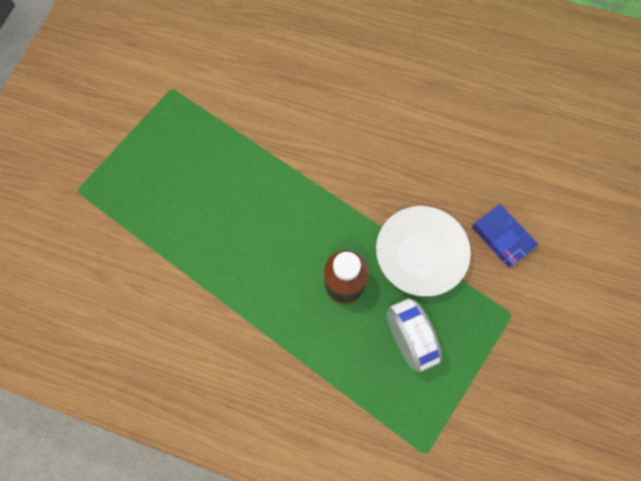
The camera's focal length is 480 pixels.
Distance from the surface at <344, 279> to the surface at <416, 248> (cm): 15.6
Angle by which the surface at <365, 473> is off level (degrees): 0
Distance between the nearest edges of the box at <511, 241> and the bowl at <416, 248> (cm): 3.1
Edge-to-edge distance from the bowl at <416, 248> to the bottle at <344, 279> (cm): 2.2
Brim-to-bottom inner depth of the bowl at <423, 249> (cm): 3.0
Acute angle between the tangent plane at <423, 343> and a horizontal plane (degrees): 20
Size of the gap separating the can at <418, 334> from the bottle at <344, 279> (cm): 3.9
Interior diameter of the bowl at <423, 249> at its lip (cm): 12.1
